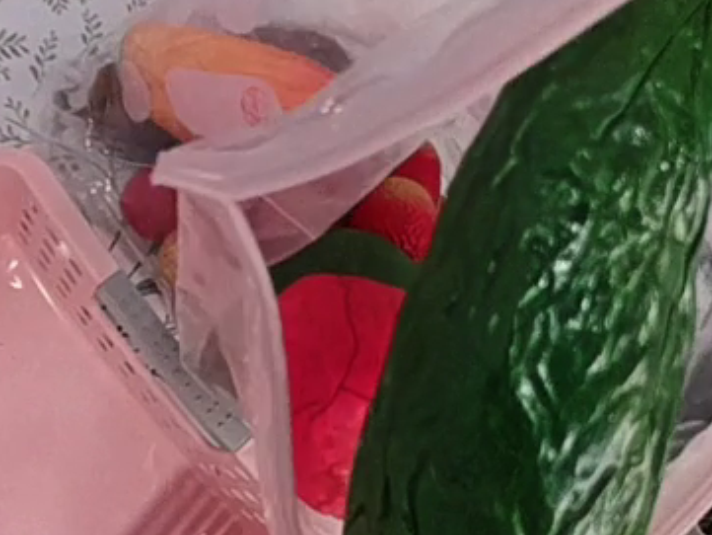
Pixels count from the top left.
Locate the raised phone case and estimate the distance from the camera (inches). The camera can't see the raised phone case from here.
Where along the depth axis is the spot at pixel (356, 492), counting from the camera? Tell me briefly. 3.2 in or so.
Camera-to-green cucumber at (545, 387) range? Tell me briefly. Looks like 2.8 in.
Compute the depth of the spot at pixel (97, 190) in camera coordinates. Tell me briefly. It's 12.6 in away.
